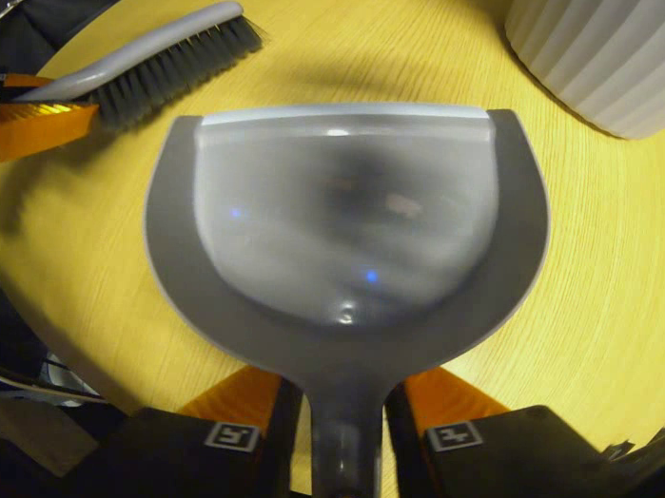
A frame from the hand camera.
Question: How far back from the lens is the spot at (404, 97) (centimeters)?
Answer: 19.5 centimeters

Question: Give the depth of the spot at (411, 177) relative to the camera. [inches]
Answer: 6.5 inches

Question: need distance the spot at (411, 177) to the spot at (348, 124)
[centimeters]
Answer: 5.1 centimeters

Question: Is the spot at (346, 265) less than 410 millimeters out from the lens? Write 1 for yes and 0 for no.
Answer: 1

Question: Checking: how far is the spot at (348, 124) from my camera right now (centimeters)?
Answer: 16.3 centimeters

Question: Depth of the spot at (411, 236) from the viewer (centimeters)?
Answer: 16.4 centimeters

